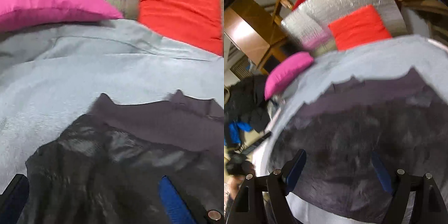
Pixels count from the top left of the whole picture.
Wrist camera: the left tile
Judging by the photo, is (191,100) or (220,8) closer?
(191,100)

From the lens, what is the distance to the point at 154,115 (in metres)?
0.315

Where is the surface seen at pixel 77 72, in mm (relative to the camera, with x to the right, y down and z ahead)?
(-76, -90, 418)

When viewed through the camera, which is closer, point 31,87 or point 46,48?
point 31,87

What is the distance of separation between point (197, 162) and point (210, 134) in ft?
0.246

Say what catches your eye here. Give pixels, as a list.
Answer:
- dark shiny quilted garment (124, 191)

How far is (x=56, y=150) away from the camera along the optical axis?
0.785 ft

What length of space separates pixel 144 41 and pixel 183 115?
0.327 metres

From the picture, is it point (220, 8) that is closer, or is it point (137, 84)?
point (137, 84)

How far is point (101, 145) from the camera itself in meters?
0.257

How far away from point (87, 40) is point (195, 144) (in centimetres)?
37.7

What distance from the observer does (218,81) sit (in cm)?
47.9

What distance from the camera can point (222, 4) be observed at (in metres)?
0.714

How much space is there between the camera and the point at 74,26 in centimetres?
48.5

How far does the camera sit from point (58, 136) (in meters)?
0.281

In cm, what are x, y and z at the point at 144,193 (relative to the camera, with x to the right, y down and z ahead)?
(4.0, 9.6, 20.6)

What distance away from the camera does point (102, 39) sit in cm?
49.0

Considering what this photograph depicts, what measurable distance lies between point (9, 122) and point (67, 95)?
12.3 centimetres
